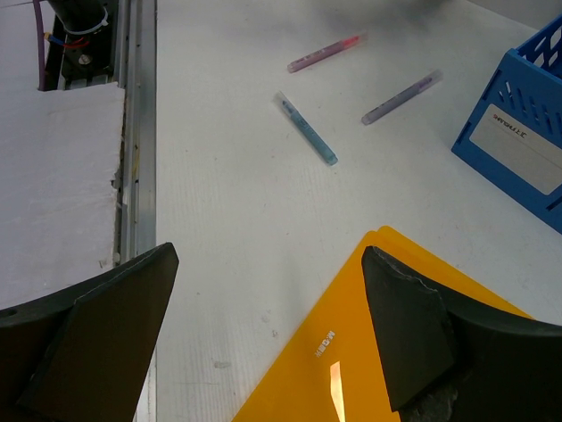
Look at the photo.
<question>How far away from the viewer does the point at 191,250 sit in mm? Tell me briefly.</question>
<answer>That's 350 mm.</answer>
<question>I want to know how far the point at 237,394 is from the camera. Report lengths in mm. Tell me briefly.</question>
<answer>Roughly 285 mm.</answer>
<question>What depth does the camera see the point at 349,404 at in mm? Tell me briefly.</question>
<answer>272 mm.</answer>
<question>Work out which of the point at 196,119 and the point at 379,392 is closer to the camera. Tell me briefly.</question>
<answer>The point at 379,392 is closer to the camera.</answer>
<question>Tell me how far into the scene the point at 318,357 sits, measured from the camera. Report lengths in mm. Tell me briefly.</question>
<answer>Roughly 291 mm from the viewpoint.</answer>
